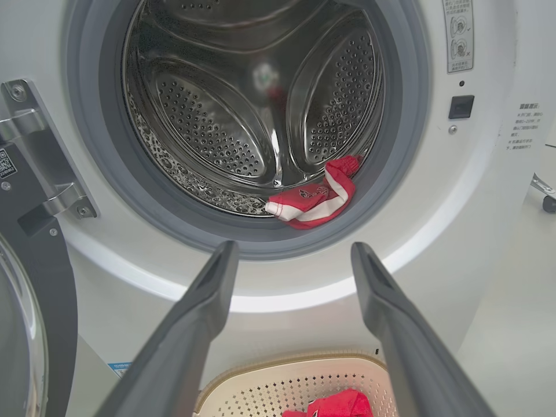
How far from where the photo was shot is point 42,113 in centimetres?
25.6

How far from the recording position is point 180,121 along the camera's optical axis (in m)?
0.60

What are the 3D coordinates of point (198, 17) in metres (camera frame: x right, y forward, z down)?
(-0.133, 0.494, -0.319)

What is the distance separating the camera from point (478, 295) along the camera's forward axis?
0.37 m

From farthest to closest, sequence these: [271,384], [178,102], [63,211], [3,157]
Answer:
[178,102]
[271,384]
[63,211]
[3,157]

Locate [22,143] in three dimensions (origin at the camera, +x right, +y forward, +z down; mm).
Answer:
(-224, 259, -57)

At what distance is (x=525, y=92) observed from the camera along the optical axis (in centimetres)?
23.1

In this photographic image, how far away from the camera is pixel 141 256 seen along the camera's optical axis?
13.09 inches

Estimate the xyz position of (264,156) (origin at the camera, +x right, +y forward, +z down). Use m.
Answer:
(-0.027, 0.625, -0.110)

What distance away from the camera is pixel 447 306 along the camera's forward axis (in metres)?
0.38

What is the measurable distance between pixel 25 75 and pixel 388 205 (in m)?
0.35

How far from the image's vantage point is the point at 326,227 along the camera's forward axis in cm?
32.6

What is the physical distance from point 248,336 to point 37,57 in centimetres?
37.4

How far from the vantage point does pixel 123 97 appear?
11.89 inches

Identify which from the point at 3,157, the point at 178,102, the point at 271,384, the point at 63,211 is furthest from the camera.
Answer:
the point at 178,102

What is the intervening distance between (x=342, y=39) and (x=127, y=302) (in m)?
0.54

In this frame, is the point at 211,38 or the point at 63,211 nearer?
the point at 63,211

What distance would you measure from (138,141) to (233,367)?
0.33 meters

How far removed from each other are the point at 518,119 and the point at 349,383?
1.302 ft

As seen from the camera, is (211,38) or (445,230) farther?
(211,38)

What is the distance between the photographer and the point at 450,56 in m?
0.23

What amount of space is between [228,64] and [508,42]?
439mm
